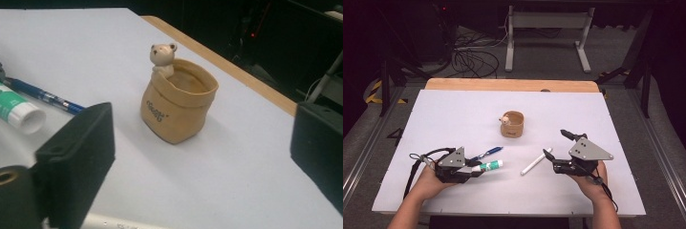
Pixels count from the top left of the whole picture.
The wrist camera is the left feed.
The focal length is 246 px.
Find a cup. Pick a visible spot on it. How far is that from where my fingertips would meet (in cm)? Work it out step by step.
Where the fingertips would meet: pixel (196, 114), depth ≈ 11.2 cm
Cup: pixel (179, 105), depth ≈ 26.1 cm
Forward = object depth − fingertip depth = 26.1 − 11.2 = 14.9 cm
Right of the fingertips ≈ -0.6 cm
Down from the fingertips ≈ -0.1 cm
Total distance = √(forward² + right² + down²) = √(14.9² + (-0.6)² + (-0.1)²) = 14.9 cm
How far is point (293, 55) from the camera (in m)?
1.75
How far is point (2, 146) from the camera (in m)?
0.23
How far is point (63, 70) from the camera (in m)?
0.36
